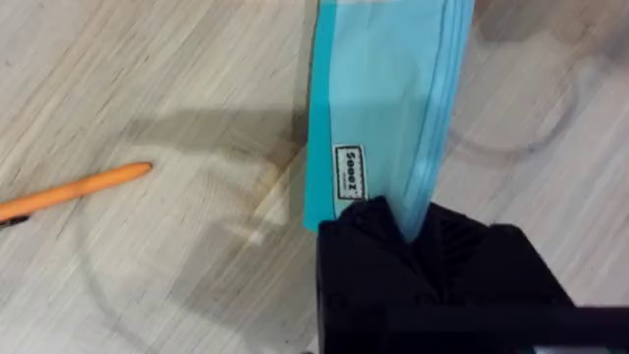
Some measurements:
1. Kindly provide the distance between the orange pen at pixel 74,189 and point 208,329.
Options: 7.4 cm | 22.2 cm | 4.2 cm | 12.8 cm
12.8 cm
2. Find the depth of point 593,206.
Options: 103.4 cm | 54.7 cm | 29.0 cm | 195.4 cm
29.0 cm
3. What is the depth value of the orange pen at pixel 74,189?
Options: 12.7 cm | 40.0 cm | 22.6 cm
22.6 cm
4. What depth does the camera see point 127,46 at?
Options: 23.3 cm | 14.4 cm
23.3 cm
